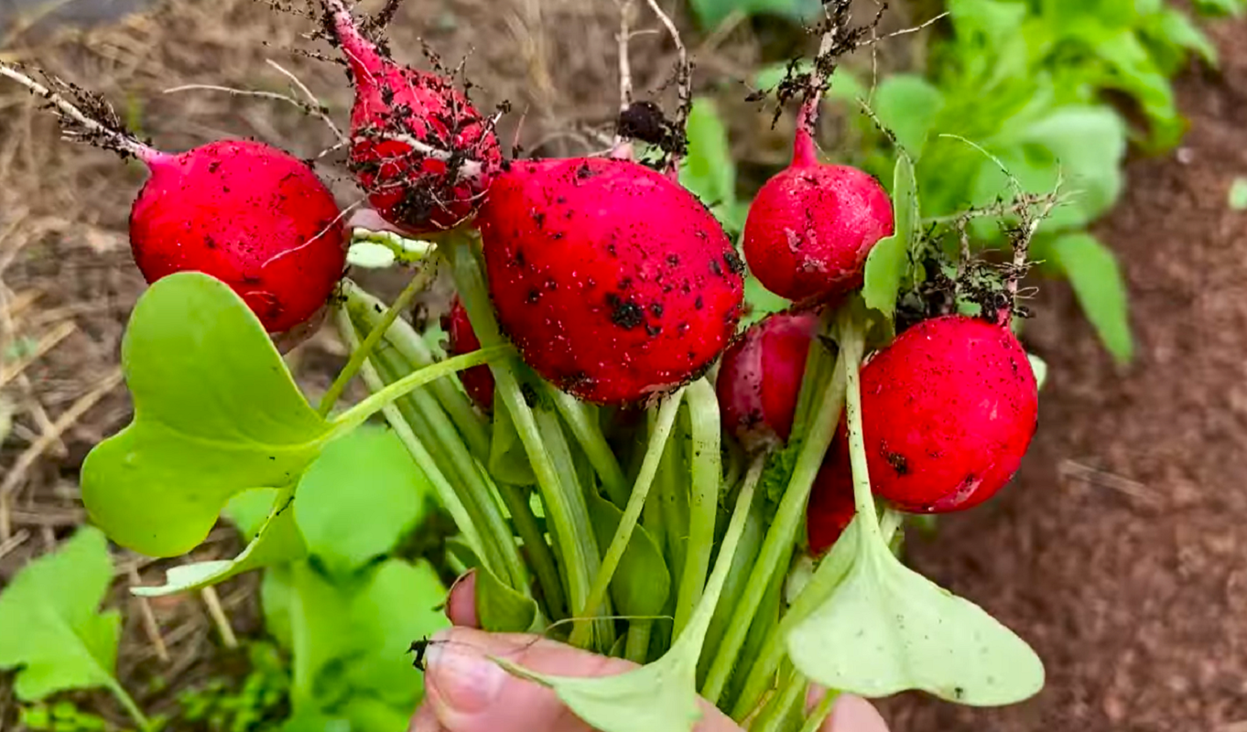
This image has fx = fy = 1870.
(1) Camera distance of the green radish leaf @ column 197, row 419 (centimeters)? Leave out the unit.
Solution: 25.8
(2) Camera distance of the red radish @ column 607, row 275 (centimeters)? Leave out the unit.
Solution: 27.3
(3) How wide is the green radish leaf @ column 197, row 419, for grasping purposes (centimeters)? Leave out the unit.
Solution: 3.8
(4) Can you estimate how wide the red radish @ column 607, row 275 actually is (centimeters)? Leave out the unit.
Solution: 4.1
